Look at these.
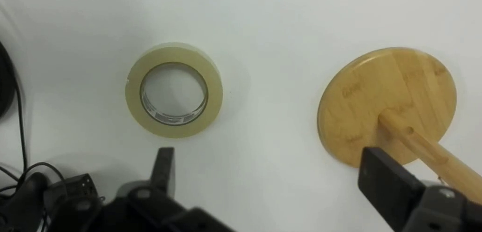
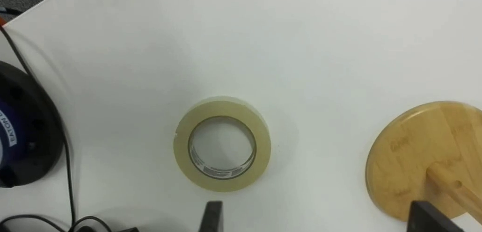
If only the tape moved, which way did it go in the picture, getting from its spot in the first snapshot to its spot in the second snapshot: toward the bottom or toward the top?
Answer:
toward the bottom
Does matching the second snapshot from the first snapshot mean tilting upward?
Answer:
yes
